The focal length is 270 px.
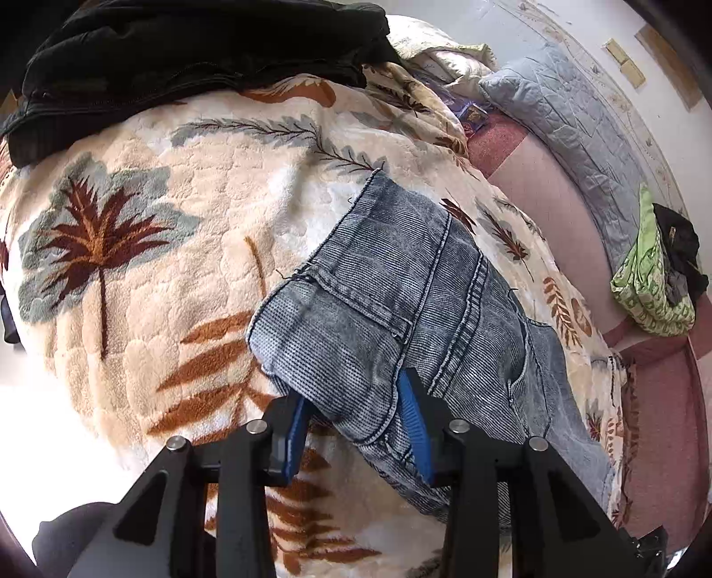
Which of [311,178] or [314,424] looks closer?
[314,424]

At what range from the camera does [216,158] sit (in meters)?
0.160

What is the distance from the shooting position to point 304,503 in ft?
0.346

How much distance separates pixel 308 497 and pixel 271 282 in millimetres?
113

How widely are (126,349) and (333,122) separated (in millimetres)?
297

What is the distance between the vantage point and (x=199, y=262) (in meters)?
0.126

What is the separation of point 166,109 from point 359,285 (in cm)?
24.6

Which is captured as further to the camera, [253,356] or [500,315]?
[500,315]

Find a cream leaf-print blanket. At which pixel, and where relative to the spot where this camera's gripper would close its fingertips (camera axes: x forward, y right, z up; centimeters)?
(169, 249), offset (-1.0, -9.9, 6.5)

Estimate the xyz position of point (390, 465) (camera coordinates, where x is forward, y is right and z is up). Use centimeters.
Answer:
(10.3, 1.5, -6.9)

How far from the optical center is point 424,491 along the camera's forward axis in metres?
0.107

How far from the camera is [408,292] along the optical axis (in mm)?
144

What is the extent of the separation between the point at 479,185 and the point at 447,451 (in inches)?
19.94

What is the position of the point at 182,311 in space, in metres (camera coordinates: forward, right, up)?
(0.112, -0.082, -0.003)

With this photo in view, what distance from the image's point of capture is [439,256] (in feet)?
0.556

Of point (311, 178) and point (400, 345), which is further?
point (311, 178)

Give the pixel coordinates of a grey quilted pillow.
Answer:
(570, 129)

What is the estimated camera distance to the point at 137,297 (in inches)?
4.09

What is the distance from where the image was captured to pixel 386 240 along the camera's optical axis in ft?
0.520
